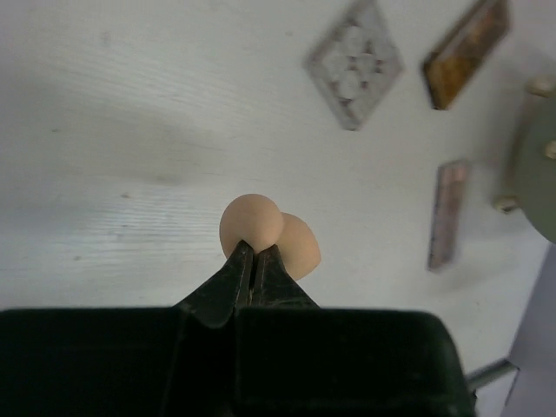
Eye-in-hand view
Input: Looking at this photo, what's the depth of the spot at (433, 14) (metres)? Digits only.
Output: 0.325
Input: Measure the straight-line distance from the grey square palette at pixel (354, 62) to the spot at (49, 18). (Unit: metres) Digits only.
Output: 0.205
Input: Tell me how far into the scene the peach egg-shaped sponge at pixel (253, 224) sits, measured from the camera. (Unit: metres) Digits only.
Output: 0.138
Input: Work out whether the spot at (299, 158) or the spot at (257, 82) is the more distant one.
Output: spot at (299, 158)
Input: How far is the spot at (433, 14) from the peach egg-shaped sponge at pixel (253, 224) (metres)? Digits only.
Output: 0.316
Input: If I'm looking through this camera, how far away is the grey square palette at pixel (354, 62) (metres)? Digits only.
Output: 0.270
